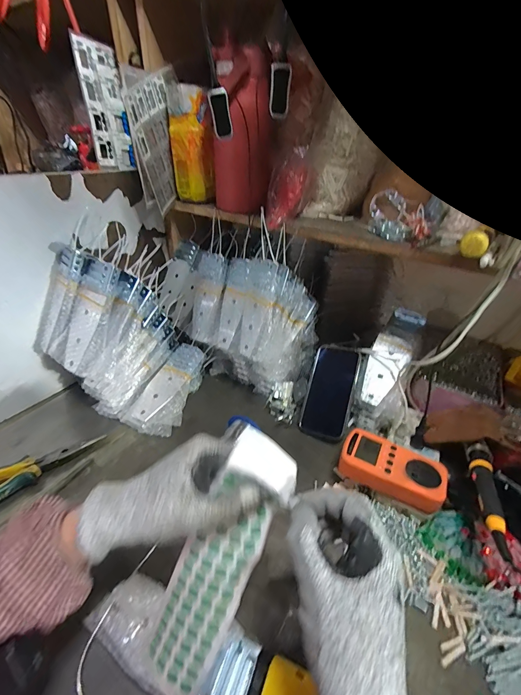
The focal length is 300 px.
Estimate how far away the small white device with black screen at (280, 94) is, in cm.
39.8
